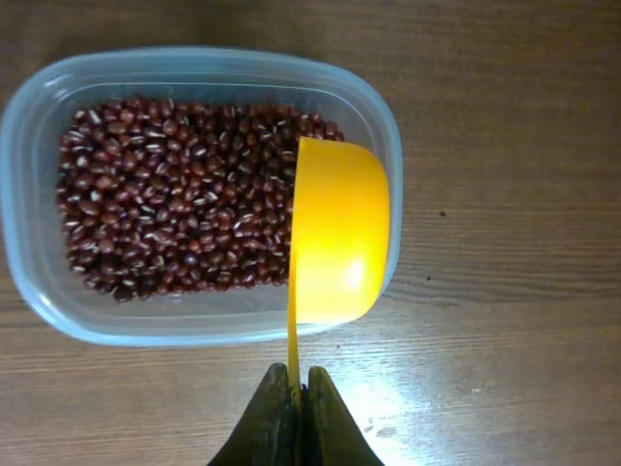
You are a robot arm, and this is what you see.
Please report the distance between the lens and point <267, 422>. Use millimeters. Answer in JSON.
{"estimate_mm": 66}
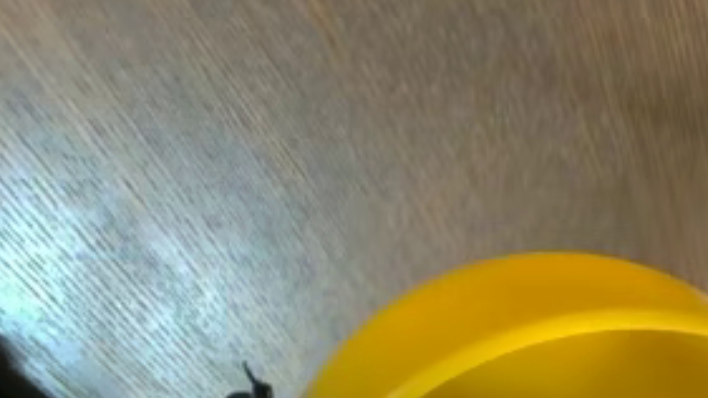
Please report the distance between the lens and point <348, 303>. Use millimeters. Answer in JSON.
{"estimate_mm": 287}
